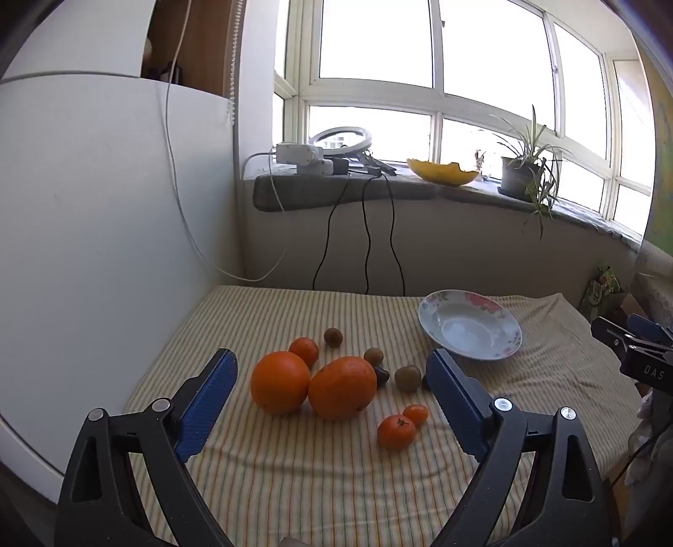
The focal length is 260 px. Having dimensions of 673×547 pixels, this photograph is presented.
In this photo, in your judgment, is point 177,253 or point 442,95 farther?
point 442,95

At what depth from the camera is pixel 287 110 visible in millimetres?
1048

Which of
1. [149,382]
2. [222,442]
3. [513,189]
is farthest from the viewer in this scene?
[513,189]

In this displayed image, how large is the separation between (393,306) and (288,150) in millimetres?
427

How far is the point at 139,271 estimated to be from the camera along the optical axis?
27.3cm

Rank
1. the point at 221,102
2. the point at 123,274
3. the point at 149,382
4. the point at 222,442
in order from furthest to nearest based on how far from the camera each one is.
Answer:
the point at 221,102
the point at 149,382
the point at 123,274
the point at 222,442

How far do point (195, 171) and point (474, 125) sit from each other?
1.361 metres

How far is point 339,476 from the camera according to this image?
0.188 metres

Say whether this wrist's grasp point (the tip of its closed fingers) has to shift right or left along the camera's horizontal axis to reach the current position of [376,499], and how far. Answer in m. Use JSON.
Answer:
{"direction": "right", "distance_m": 0.041}

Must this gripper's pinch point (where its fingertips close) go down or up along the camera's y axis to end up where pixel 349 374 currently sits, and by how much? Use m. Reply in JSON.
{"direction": "down", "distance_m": 0.052}

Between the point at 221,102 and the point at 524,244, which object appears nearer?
the point at 221,102

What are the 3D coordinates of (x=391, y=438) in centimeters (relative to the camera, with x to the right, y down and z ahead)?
(5.6, 14.8, 20.4)

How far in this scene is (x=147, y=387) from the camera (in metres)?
0.254

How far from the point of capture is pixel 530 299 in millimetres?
453

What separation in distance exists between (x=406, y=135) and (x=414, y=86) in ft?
0.909

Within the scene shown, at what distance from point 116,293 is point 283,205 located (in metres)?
0.412

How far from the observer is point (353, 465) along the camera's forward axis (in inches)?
7.86

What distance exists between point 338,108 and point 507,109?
3.254 ft

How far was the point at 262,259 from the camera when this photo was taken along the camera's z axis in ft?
2.074

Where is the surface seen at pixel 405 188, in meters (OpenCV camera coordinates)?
(0.166, -0.204, 0.536)

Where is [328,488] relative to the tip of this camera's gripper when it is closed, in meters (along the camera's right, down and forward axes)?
(-0.002, 0.153, 0.046)

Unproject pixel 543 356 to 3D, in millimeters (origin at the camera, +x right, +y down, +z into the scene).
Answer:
(353, 128, 307)

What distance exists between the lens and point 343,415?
227 millimetres

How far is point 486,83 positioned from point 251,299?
1603mm

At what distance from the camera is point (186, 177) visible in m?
0.359

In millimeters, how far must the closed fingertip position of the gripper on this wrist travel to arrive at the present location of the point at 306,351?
190

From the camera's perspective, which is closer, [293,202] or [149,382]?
[149,382]
